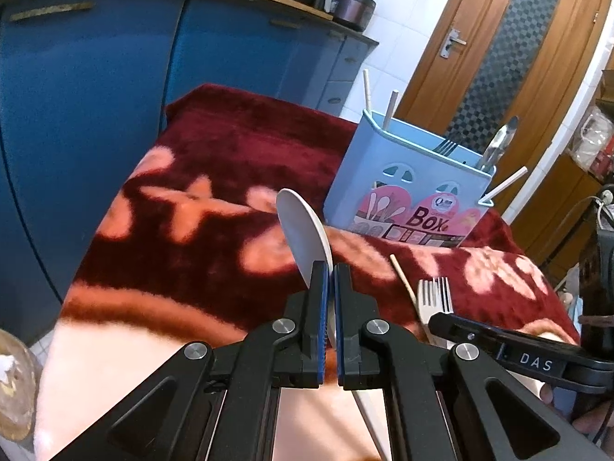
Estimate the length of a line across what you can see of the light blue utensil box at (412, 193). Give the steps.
Physical size: about 12.8 cm
Edge pixels: (394, 240), (436, 134)
Size in the image = sqrt((436 - 394)^2 + (240 - 134)^2) = 114 px
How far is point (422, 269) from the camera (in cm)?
27.3
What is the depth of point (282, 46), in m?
0.791
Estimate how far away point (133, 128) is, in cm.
48.1
